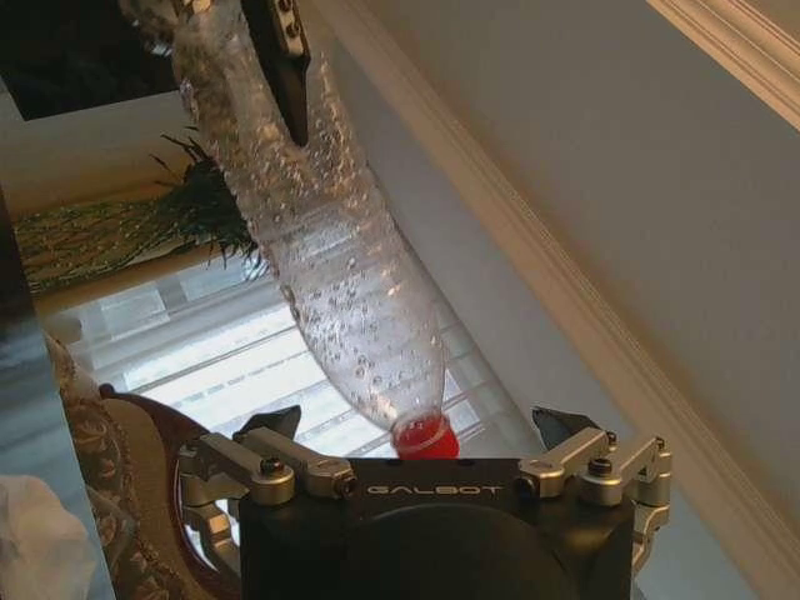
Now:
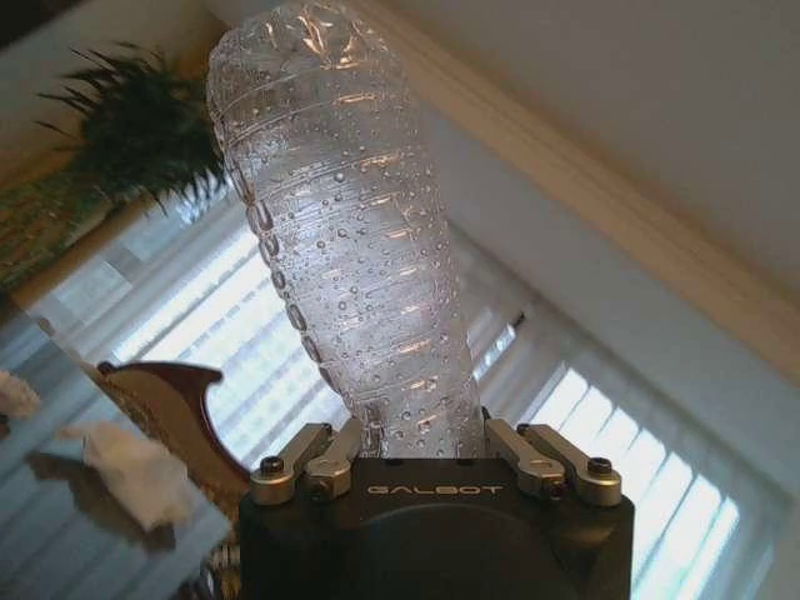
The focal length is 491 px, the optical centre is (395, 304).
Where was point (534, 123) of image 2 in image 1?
[597, 299]
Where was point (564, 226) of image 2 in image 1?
[600, 409]
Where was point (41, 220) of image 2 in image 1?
[116, 236]
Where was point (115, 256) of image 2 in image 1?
[166, 288]
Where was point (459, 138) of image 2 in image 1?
[520, 289]
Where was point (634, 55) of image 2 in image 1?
[712, 270]
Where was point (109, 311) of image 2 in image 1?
[138, 335]
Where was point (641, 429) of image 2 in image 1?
out of view
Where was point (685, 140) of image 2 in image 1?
[748, 367]
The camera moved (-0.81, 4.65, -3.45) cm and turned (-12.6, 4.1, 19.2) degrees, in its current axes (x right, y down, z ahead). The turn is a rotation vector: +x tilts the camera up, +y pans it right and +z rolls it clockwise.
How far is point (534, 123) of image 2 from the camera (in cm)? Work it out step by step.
Same point in image 1: (597, 299)
Lens distortion: small
Corrected for the turn = (597, 299) rotated by (12.6, -4.1, -19.2) degrees = (534, 130)
Parallax in y = 130 - 123 = 7 px, too small to triangulate
Estimated depth ≈ 203.1 cm
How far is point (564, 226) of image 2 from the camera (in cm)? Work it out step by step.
Same point in image 1: (600, 409)
Lens distortion: small
Corrected for the turn = (600, 409) rotated by (12.6, -4.1, -19.2) degrees = (563, 236)
Parallax in y = 236 - 226 = 10 px
Pixels from centre = 236 - 304 = -68 px
Depth = (focal length × move down - pixels from centre × move ahead) / parallax = (491 × 4.65 - (-68) × (-3.45)) / 10 = (2283.15 - 234.6) / 10 = 2048.55 / 10 = 204.9 cm
